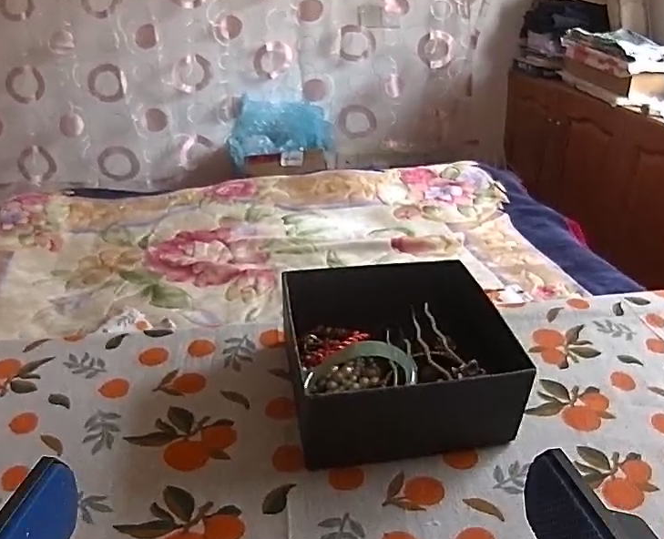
- depth order the point at (180,175) vs the point at (288,250) - farther: point at (180,175)
- depth order the point at (386,288) vs the point at (197,70) - farther: point at (197,70)
- the point at (5,115) z-depth (meters): 1.83
